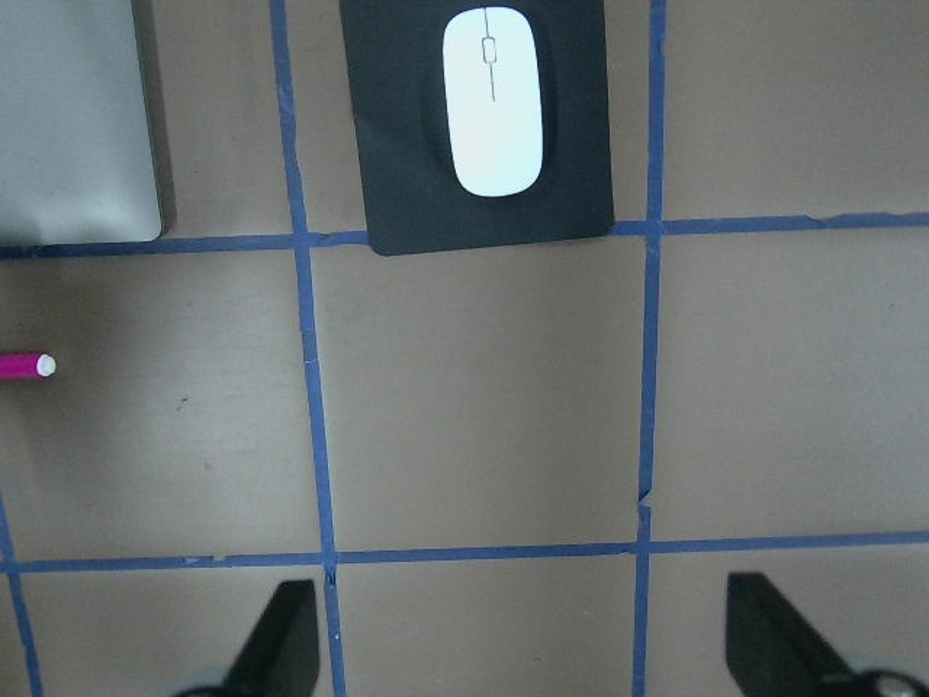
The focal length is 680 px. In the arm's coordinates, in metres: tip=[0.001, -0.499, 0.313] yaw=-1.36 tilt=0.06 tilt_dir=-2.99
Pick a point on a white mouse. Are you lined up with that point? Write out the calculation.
White mouse: at (488, 44)
Where the gripper would land: (486, 352)
Offset right in the image ≈ 0.002 m
Offset up in the image ≈ 0.198 m
Image right, in the arm's axes = (cos(yaw), sin(yaw)) = (cos(-1.36), sin(-1.36)) = (0.209, -0.978)
Image up, in the arm's axes = (-sin(yaw), cos(yaw)) = (0.978, 0.209)
Move = offset right × image right + offset up × image up = 0.002 × (0.209, -0.978) + 0.198 × (0.978, 0.209) = (0.194, 0.039) m
Target = tip + move = (0.001, -0.499) + (0.194, 0.039) = (0.195, -0.460) m
Distance to move = √(0.194² + 0.039²) = 0.198 m
Lined up (within 0.02 m)? 0.198 ≥ 0.02, so no
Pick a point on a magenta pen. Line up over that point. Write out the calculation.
Magenta pen: at (18, 366)
Where the gripper would land: (486, 352)
Offset right in the image ≈ -0.323 m
Offset up in the image ≈ 0.000 m
Image right, in the arm's axes = (cos(yaw), sin(yaw)) = (cos(-1.36), sin(-1.36)) = (0.209, -0.978)
Image up, in the arm's axes = (-sin(yaw), cos(yaw)) = (0.978, 0.209)
Move = offset right × image right + offset up × image up = -0.323 × (0.209, -0.978) + 0.000 × (0.978, 0.209) = (-0.068, 0.316) m
Target = tip + move = (0.001, -0.499) + (-0.068, 0.316) = (-0.067, -0.183) m
Distance to move = √((-0.068)² + 0.316²) = 0.323 m
Lined up before moving (within 0.02 m)? 0.323 ≥ 0.02, so no
